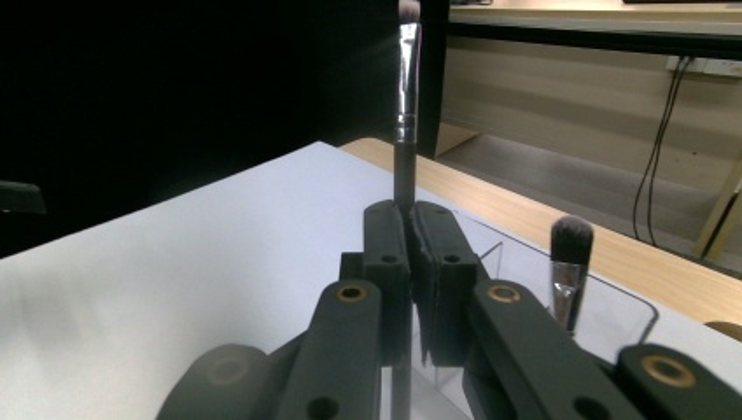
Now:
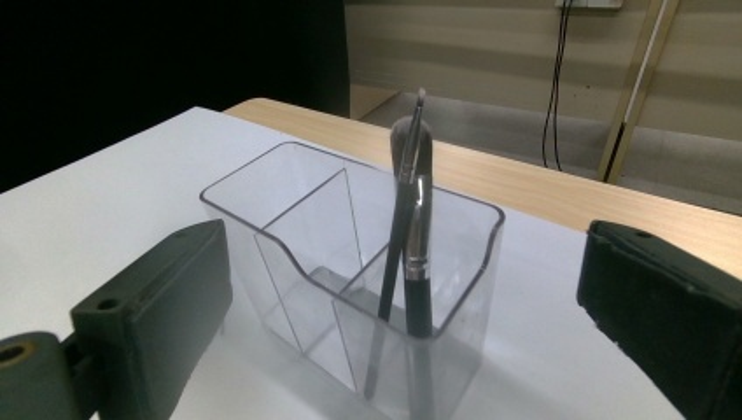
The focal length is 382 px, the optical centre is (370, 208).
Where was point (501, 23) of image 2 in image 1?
[602, 80]
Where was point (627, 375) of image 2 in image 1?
out of view
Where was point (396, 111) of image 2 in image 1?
[477, 151]
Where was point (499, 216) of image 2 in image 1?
[654, 313]
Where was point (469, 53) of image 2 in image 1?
[564, 105]
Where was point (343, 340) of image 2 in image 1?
hidden
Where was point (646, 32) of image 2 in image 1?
out of view
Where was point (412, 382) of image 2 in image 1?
out of view
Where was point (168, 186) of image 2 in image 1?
[302, 214]
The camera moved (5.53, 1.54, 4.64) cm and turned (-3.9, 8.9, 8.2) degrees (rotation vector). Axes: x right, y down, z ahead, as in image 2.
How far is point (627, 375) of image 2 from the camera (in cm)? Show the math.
In image 1: out of view, so can't triangulate
Depth by eye ≈ 18.9 cm
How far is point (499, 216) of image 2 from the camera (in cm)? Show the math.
In image 1: (654, 313)
Lens distortion: small
With the camera's turn undone = (654, 313) rotated by (3.9, -8.9, -8.2) degrees = (577, 244)
Disparity in x = 577 - 499 = 78 px
Pixels from centre = 577 - 370 = 207 px
Depth = (focal length × move right - pixels from centre × move ahead) / disparity = (382 × 5.53 - 207 × 4.64) / 78 = (2112.46 - 960.48) / 78 = 1151.98 / 78 = 14.8 cm
